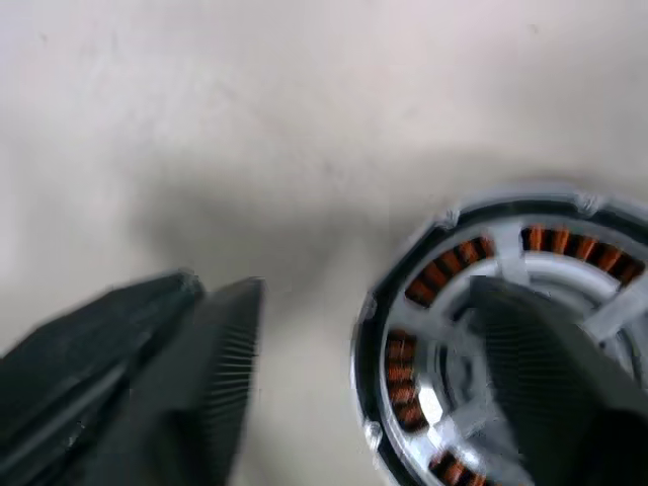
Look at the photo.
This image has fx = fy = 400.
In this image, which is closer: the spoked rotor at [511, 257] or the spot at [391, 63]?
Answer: The spoked rotor at [511, 257].
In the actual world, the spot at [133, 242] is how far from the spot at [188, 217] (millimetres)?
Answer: Around 34mm.
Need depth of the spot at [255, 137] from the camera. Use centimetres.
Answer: Around 17cm.
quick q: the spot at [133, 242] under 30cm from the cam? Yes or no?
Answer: Yes.
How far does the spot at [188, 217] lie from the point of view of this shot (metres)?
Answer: Around 0.18m.
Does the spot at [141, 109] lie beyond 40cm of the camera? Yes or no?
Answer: No.
